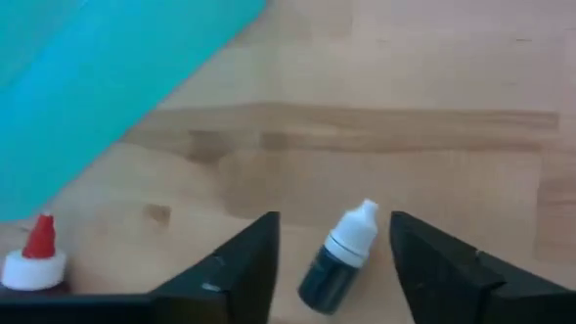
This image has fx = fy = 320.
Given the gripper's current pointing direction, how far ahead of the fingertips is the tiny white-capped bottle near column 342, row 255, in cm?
approx. 0.9 cm

